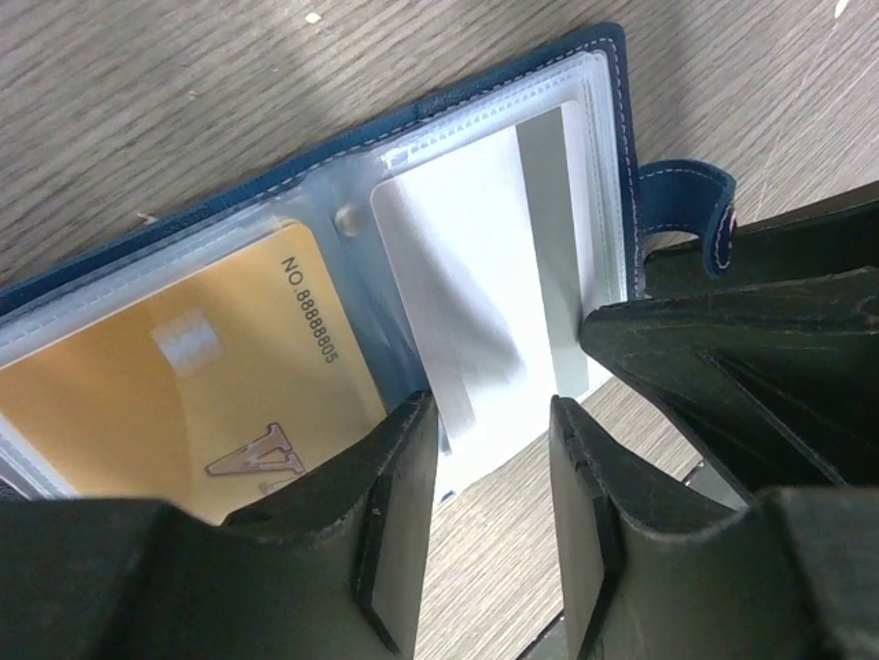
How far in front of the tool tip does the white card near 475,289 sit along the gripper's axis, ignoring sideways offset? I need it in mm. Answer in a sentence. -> Depth-wise, along the approach, the white card near 475,289 lies in front of the fingers by 17 mm.
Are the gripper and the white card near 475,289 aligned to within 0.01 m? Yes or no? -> no
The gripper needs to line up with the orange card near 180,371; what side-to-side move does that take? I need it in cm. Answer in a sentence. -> The horizontal offset in the image from the tool tip to the orange card near 180,371 is 5.7 cm left.
